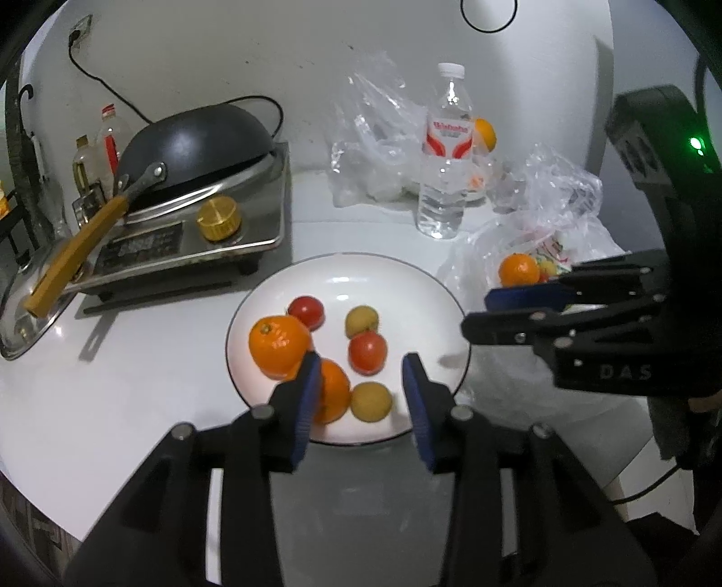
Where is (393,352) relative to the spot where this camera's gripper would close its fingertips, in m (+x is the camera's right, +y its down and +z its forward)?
(0.027, 0.011, 0.075)

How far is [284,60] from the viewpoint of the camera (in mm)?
423

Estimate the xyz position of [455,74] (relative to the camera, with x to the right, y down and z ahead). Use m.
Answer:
(0.109, -0.247, 0.228)

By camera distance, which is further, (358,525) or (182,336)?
(182,336)

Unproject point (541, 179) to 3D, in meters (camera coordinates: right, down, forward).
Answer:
(0.243, -0.150, 0.288)

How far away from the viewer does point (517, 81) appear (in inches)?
19.28

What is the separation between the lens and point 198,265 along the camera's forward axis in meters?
0.252

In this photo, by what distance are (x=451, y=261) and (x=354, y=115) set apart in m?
0.259

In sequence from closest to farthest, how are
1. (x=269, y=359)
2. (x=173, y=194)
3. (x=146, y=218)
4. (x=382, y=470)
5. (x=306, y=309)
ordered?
(x=382, y=470) → (x=269, y=359) → (x=306, y=309) → (x=146, y=218) → (x=173, y=194)

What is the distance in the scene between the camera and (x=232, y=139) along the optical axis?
32.3 centimetres

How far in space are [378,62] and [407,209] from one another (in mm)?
267

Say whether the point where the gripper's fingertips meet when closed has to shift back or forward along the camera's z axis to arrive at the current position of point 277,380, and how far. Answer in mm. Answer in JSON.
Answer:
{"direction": "forward", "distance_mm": 49}

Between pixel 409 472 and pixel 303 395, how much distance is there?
4.10 inches

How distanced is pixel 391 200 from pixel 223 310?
1.025 ft

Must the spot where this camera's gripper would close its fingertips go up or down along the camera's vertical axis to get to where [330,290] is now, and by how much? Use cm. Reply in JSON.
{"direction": "up", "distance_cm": 3.6}

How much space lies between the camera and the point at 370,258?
25.7 centimetres

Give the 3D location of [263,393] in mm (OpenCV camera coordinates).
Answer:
(-62, 66, 163)

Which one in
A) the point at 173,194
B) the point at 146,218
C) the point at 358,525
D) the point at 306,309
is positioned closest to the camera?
the point at 358,525

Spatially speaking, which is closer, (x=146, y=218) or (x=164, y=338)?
(x=164, y=338)

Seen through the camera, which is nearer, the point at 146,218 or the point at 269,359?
the point at 269,359

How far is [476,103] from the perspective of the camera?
1.756 feet

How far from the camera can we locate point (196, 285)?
0.880 feet

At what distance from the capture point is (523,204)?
0.310m

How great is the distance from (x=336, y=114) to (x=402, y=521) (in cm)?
50.1

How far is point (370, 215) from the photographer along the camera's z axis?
0.402m

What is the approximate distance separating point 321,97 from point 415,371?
614 millimetres

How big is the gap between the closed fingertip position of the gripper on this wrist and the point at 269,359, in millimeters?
68
